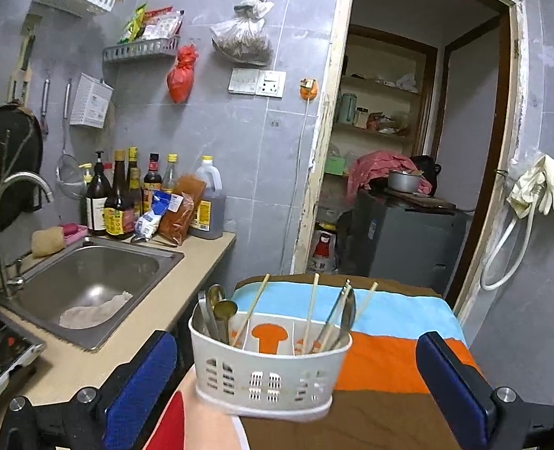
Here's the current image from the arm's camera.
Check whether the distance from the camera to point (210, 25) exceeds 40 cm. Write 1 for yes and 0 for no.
1
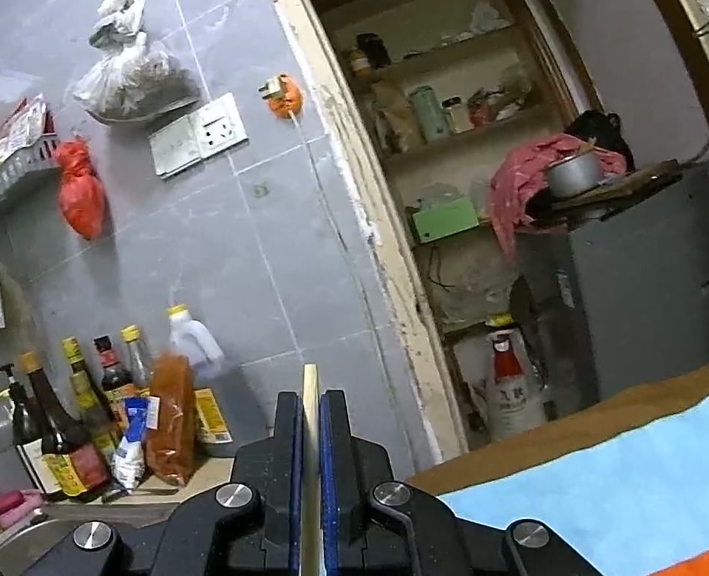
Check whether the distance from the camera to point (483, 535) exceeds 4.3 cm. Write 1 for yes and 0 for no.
1
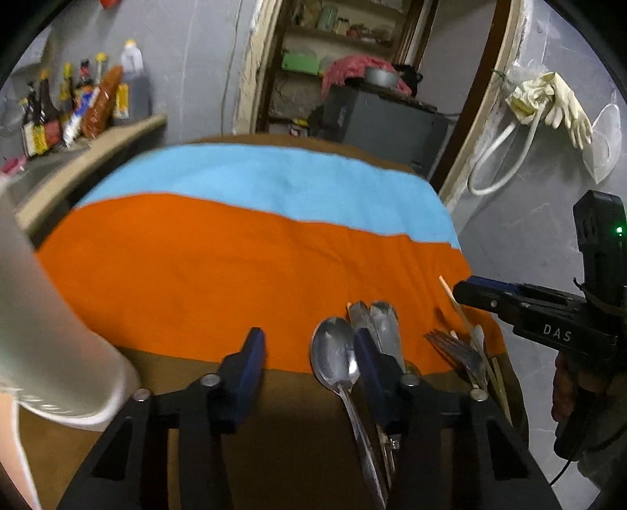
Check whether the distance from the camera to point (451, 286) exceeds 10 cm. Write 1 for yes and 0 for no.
1
